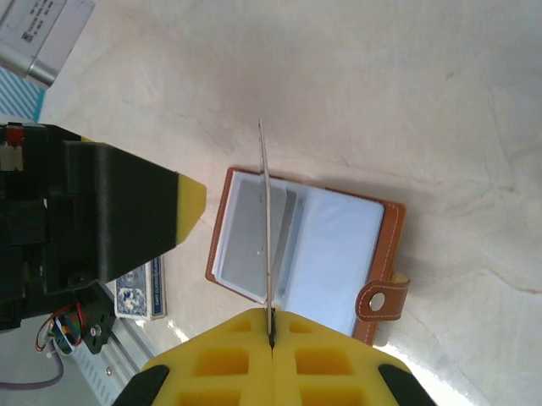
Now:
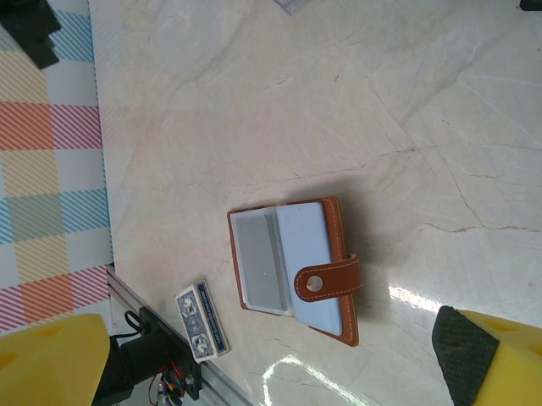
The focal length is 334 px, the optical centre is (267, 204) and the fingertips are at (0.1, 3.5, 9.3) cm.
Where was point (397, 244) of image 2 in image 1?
[443, 279]
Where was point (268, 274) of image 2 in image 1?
[262, 255]
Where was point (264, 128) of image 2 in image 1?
[322, 92]
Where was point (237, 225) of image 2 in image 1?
[241, 187]
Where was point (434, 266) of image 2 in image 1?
[478, 315]
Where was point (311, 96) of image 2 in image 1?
[404, 81]
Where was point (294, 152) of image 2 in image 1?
[352, 135]
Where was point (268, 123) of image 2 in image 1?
[330, 89]
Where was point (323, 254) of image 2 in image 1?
[362, 262]
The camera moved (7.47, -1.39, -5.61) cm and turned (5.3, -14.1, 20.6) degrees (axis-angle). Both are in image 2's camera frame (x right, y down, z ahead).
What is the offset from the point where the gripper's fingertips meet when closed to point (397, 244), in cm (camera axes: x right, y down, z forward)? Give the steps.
Match in image 1: (443, 279)
Lens distortion: small
Without the rotation = (443, 279) rotated by (-5.3, 14.1, -20.6) degrees = (596, 231)
Shift in x = 596 - 397 = 199 px
Pixels from centre = 596 - 267 = 329 px
Depth = (focal length × move right - pixels from centre × move ahead) / shift = (334 × 7.47 - 329 × (-5.61)) / 199 = (2494.98 - (-1845.69)) / 199 = 4340.67 / 199 = 21.8 cm
Right of the camera = (x - centre x) × depth / focal length = (397 - 267) × 21.8 / 334 = 8.5 cm
Down from the camera = (y - centre y) × depth / focal length = (244 - 204) × 21.8 / 334 = 2.6 cm
Offset = (right, down, depth) - fingertips = (8.5, 2.6, 21.8) - (0.1, 3.5, 9.3) = (8.4, -0.9, 12.5) cm
Between the fingers? no
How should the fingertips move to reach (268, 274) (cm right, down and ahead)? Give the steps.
Match in image 1: (262, 255)
Lens distortion: small
Without the rotation = (262, 255) rotated by (-5.3, 14.1, -20.6) degrees = (370, 272)
Shift in x = 370 - 268 = 102 px
Pixels from centre = 370 - 267 = 103 px
Depth = (focal length × move right - pixels from centre × move ahead) / shift = (334 × 7.47 - 103 × (-5.61)) / 102 = (2494.98 - (-577.83)) / 102 = 3072.81 / 102 = 30.1 cm
Right of the camera = (x - centre x) × depth / focal length = (268 - 267) × 30.1 / 334 = 0.1 cm
Down from the camera = (y - centre y) × depth / focal length = (274 - 204) × 30.1 / 334 = 6.3 cm
Offset = (right, down, depth) - fingertips = (0.1, 6.3, 30.1) - (0.1, 3.5, 9.3) = (0.0, 2.8, 20.8) cm
Between the fingers? no
